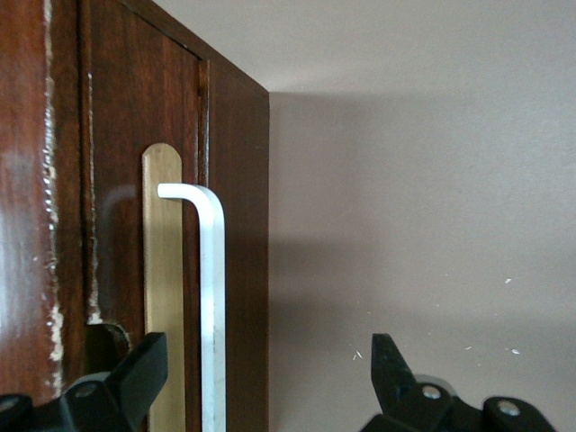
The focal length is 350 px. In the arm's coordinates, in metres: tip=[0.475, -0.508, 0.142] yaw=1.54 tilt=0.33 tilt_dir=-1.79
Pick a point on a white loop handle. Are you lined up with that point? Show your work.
White loop handle: at (212, 297)
Going straight down, the gripper lands at: (335, 285)
Error right in the picture ~ -0.027 m
Error up in the picture ~ 0.024 m, after correcting for the viewing angle (in raw pixels, the point is below the landing spot)
Picture right, in the arm's axes = (cos(yaw), sin(yaw)) = (cos(1.54), sin(1.54)) = (0.031, 1.000)
Picture up, in the arm's axes = (-sin(yaw), cos(yaw)) = (-1.000, 0.031)
Move = error right * picture right + error up * picture up = -0.027 * (0.031, 1.000) + 0.024 * (-1.000, 0.031) = (-0.025, -0.026) m
Goal = tip + move = (0.475, -0.508) + (-0.025, -0.026) = (0.450, -0.534) m
Distance to move = sqrt((-0.025)**2 + (-0.026)**2) = 0.036 m
Lined up (within 0.02 m)? 0.036 >= 0.02, so no
